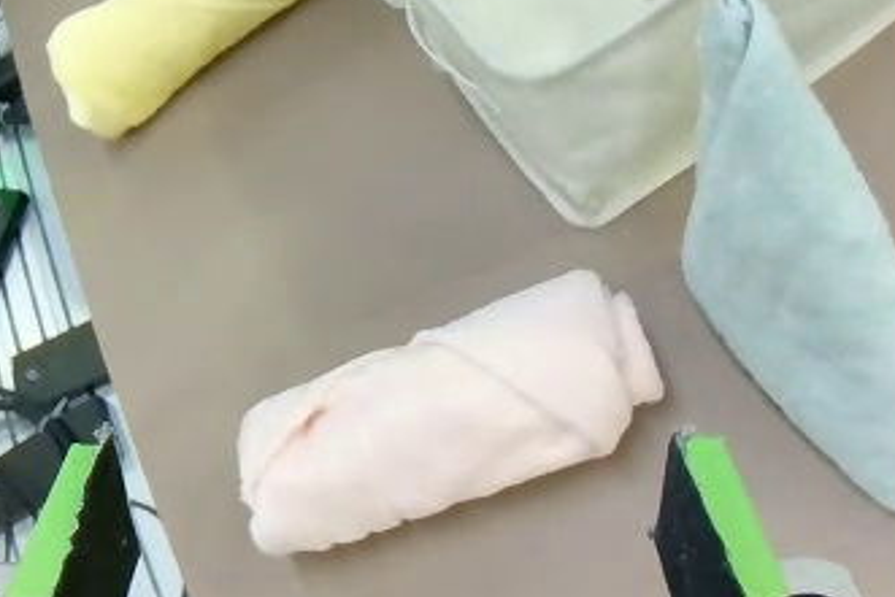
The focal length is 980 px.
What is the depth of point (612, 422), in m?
0.45
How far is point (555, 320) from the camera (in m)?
0.46
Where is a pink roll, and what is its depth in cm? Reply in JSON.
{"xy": [509, 395], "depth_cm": 44.4}
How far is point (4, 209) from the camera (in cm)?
93.9
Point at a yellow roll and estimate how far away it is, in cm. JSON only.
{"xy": [123, 52], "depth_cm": 67.2}
